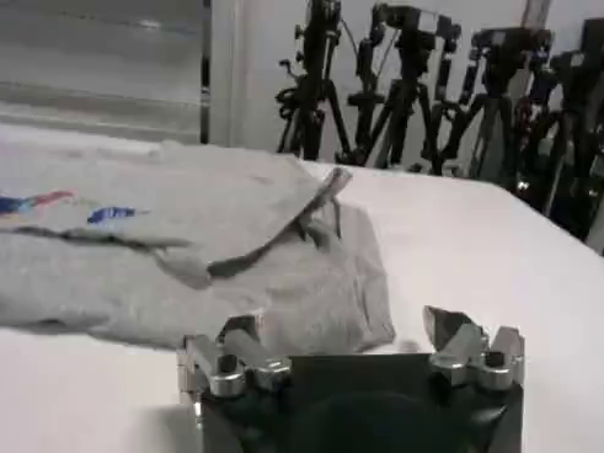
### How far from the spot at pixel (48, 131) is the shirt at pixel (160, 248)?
about 42.2 cm

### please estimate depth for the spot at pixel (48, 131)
about 59.3 cm

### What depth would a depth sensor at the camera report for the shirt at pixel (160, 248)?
about 28.7 cm

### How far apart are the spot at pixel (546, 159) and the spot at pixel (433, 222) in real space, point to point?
about 98.6 cm

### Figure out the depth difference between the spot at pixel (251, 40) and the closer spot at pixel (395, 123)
about 27.5 cm

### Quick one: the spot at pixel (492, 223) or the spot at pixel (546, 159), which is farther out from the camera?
the spot at pixel (546, 159)

